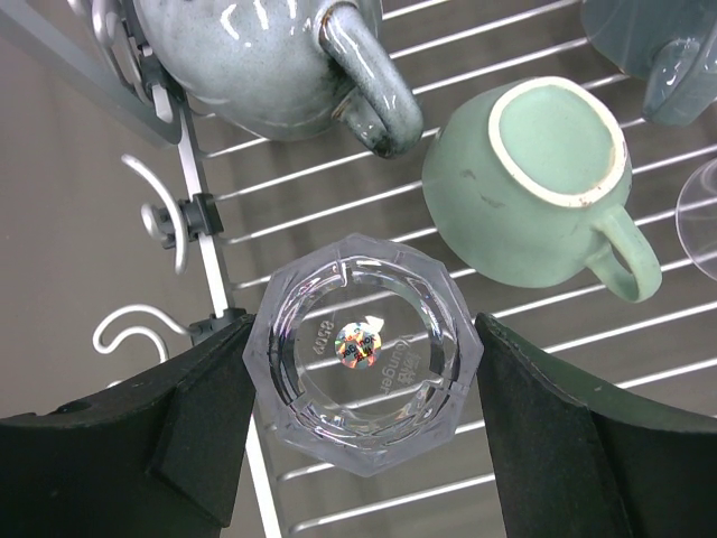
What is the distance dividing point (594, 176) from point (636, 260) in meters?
0.037

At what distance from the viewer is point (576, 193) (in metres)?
0.149

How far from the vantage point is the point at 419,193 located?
0.850ft

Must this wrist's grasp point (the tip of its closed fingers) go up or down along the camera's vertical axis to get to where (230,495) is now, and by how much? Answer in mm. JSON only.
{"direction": "down", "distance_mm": 40}

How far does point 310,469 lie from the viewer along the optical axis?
0.241 m

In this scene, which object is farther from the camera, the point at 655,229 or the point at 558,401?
the point at 655,229

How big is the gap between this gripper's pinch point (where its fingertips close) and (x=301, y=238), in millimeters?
126

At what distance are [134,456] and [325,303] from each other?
64mm

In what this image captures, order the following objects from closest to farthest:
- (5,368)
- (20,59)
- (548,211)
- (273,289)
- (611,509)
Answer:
(611,509) < (273,289) < (548,211) < (5,368) < (20,59)

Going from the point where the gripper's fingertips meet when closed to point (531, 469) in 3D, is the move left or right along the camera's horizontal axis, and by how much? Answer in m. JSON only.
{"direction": "right", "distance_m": 0.035}

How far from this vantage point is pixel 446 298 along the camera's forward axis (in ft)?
0.389

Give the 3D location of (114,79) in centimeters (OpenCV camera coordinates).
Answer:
(-8.4, -6.4, 14.6)

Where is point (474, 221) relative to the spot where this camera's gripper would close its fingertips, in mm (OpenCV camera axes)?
(44, -39, 29)

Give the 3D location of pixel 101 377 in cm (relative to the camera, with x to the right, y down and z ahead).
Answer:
(-16.1, 6.6, 26.6)

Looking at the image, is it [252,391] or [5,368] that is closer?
[252,391]

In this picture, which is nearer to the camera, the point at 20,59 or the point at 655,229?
the point at 655,229

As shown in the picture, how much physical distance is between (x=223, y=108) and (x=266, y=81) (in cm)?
2.7

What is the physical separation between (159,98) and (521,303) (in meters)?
0.209

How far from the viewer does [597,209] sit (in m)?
0.154

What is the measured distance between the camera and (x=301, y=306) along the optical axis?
0.124 m

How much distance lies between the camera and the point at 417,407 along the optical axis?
11.9cm

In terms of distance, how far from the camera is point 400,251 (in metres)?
0.120

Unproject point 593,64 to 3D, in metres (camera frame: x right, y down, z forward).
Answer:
(0.135, -0.121, 0.255)

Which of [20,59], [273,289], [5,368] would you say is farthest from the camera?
[20,59]

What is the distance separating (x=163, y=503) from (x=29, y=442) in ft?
0.124

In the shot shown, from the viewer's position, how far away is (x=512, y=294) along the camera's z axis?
0.812 feet

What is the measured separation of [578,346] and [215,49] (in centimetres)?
22.6
